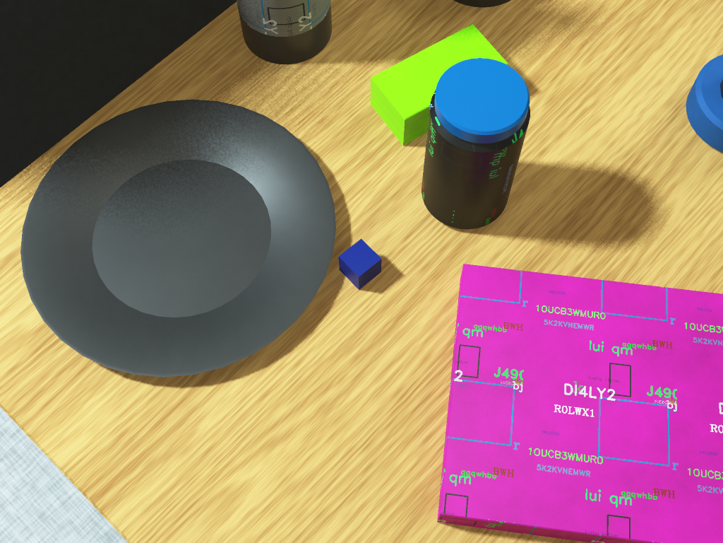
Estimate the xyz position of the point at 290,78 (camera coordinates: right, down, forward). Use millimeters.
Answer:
(-68, -185, 871)

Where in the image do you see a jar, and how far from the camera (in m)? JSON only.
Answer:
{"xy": [474, 142], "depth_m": 0.678}

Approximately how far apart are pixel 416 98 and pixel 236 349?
0.273 m

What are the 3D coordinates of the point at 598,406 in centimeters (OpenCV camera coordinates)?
(18.1, 10.3, 69.7)

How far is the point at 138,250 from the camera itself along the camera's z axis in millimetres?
786

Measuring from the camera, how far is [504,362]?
713 mm

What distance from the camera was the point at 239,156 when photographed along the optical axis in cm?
82.3

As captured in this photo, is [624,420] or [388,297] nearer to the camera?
[624,420]

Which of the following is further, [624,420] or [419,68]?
[419,68]

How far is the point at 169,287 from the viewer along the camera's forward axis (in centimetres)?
77.1

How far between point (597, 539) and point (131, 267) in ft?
1.424

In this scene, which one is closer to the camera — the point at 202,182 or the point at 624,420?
the point at 624,420

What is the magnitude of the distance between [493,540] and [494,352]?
5.58 inches

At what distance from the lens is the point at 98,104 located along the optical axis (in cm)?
118.2

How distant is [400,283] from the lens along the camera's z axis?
77.6 centimetres

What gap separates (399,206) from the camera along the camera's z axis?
0.809 metres

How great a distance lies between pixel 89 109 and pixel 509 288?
67.8cm

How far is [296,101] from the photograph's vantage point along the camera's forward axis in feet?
2.818
